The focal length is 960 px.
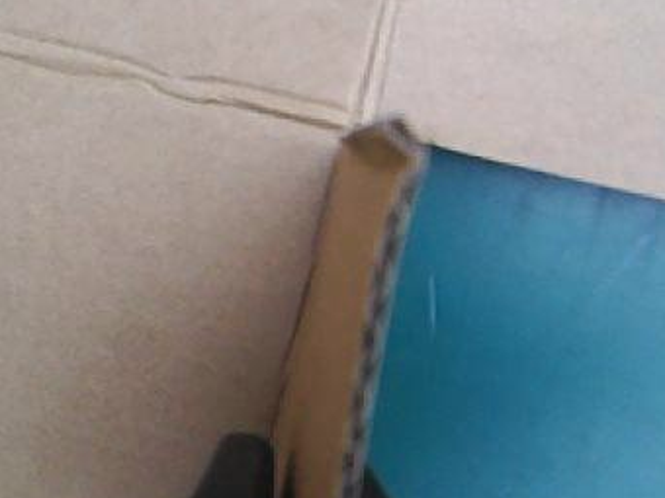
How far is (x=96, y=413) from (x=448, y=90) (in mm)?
84

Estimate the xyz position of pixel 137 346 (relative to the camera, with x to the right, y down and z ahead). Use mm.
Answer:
(-35, 17, 170)

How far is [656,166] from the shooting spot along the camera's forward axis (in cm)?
16.1

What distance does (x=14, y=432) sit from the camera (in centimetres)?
17.3

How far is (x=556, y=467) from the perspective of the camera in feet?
0.556

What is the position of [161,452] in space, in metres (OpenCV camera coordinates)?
(-0.031, 0.037, 0.172)

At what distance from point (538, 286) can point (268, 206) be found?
0.048 m

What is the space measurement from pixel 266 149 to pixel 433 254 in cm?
3.4

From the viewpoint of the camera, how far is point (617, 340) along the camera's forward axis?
166mm

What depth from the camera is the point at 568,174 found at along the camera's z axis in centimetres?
16.2

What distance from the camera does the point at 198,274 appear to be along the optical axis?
6.59 inches

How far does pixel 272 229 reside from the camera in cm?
16.6

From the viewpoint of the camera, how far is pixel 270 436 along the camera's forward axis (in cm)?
17.0

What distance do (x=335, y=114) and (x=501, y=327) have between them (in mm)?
46

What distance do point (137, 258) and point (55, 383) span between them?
0.028 metres

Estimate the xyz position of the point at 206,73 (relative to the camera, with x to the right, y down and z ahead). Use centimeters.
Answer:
(-2.1, -3.0, 16.3)

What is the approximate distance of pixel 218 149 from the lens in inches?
6.46

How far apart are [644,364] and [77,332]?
0.098m
